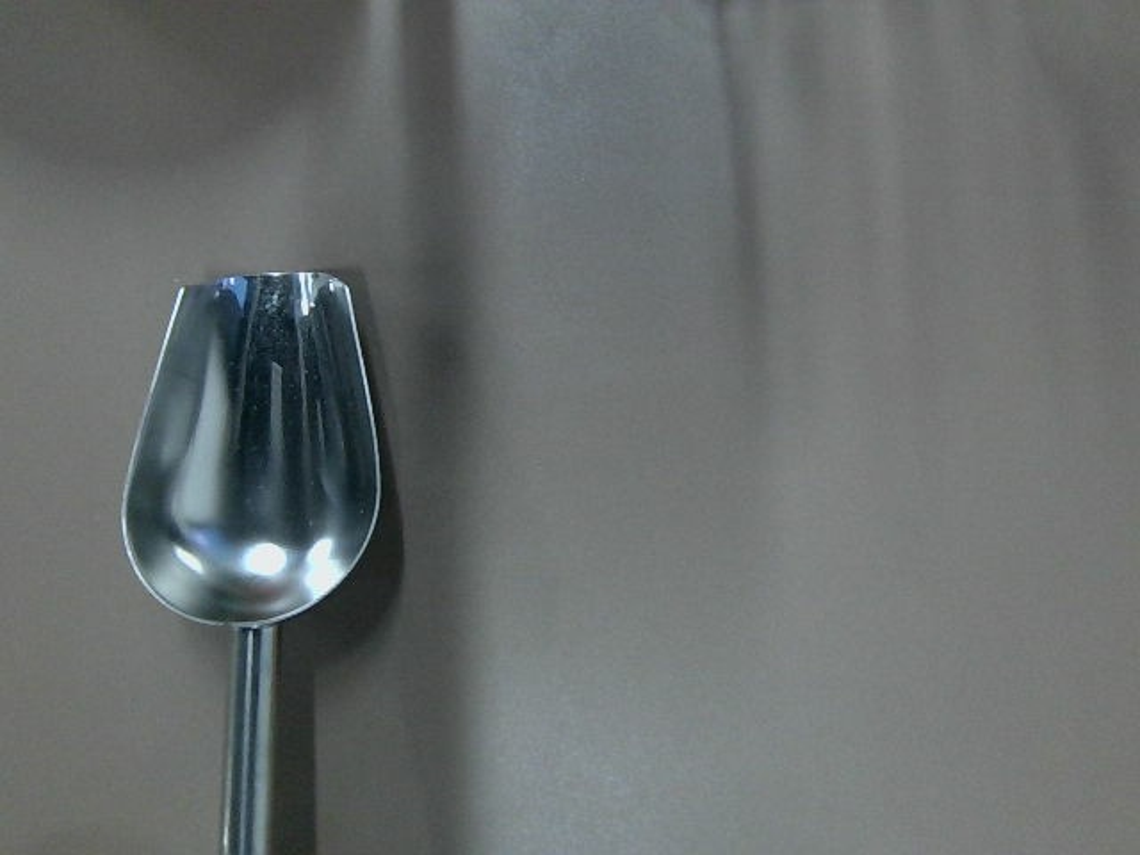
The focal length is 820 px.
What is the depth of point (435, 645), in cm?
34.5
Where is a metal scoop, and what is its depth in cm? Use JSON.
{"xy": [252, 499], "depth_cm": 31.2}
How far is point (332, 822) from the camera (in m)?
0.340
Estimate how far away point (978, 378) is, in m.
0.350
